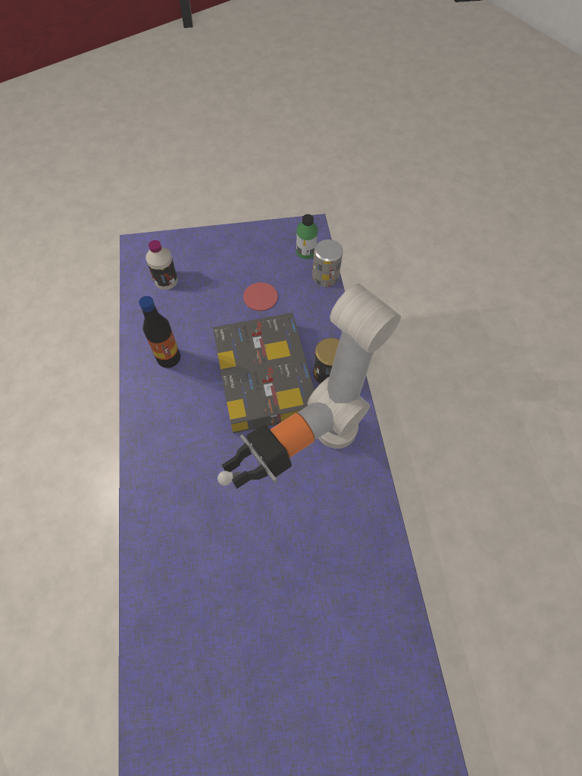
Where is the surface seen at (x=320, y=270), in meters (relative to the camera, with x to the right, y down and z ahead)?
(0.079, -0.307, 1.302)

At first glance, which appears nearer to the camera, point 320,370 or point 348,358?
point 348,358

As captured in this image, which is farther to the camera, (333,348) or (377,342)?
(333,348)

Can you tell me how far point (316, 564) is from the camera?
102.8 cm

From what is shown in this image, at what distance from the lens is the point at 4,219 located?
2.338 meters

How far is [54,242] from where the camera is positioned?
2278 millimetres

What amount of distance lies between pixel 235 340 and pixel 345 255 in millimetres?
1225

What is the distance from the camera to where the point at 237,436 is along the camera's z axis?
115.6 centimetres

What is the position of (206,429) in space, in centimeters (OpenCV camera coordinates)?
(-19.8, 9.7, 116.2)

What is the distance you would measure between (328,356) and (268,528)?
1.316ft

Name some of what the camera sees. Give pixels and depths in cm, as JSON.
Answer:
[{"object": "bottle", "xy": [306, 237], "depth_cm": 132.8}, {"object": "bulb", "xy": [226, 477], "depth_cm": 80.7}]

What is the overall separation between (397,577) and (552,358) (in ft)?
4.639

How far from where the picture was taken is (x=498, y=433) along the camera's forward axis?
6.143 ft

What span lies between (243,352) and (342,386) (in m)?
0.435

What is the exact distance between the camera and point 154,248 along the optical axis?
4.042ft

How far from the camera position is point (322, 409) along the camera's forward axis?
83.7 centimetres

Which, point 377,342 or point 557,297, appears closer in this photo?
point 377,342

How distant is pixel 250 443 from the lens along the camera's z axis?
0.828 metres
